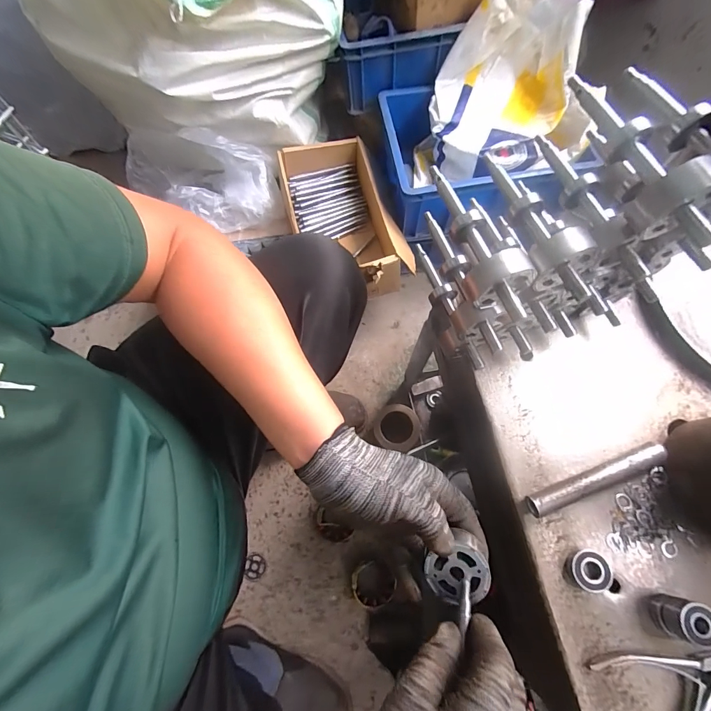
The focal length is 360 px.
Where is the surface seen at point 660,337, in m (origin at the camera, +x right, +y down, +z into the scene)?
(0.338, -0.019, 0.403)

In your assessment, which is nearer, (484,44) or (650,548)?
(650,548)

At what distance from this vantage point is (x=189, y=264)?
321mm

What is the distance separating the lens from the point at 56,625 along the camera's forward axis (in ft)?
0.699

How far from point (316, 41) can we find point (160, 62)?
0.285 m

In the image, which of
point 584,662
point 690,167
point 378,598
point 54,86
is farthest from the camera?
point 54,86

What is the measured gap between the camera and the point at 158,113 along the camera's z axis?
0.747m

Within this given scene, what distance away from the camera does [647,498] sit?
1.146ft

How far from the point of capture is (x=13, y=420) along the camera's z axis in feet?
0.679

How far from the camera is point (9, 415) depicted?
0.205 meters

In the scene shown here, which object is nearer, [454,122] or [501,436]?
[501,436]

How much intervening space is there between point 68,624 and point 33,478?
9.0cm

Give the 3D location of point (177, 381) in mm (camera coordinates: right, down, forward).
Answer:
(-211, 31, 431)

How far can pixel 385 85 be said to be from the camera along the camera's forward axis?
2.553ft

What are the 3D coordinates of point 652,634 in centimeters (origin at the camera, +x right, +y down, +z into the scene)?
(25.7, 24.2, 31.5)

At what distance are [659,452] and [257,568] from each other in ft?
2.296

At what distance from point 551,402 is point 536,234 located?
0.675 feet

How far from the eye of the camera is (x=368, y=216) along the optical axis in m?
0.852

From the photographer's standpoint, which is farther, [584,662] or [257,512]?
[257,512]

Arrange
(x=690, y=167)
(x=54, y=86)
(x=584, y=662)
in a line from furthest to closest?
(x=54, y=86) → (x=584, y=662) → (x=690, y=167)

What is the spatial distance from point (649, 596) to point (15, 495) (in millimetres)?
489

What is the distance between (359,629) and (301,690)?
0.131m

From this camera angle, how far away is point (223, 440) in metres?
0.448
